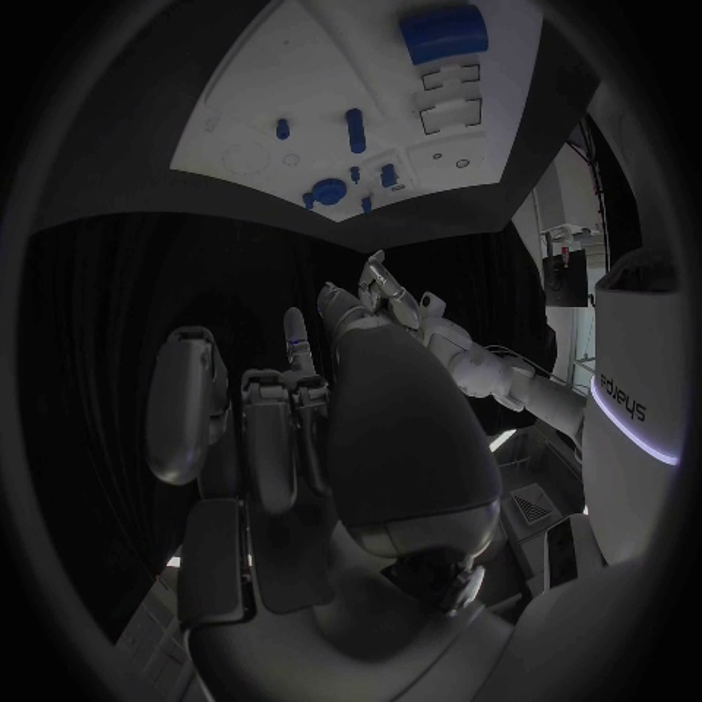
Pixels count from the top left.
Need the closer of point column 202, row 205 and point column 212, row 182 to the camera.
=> Point column 212, row 182.
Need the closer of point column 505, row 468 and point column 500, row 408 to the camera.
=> Point column 500, row 408.
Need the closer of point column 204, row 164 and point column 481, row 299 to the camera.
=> Point column 204, row 164.
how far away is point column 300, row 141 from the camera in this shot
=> Approx. 17.9 cm.
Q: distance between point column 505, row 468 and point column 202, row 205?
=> Approx. 355.7 cm.
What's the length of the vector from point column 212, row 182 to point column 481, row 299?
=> Approx. 137.2 cm.
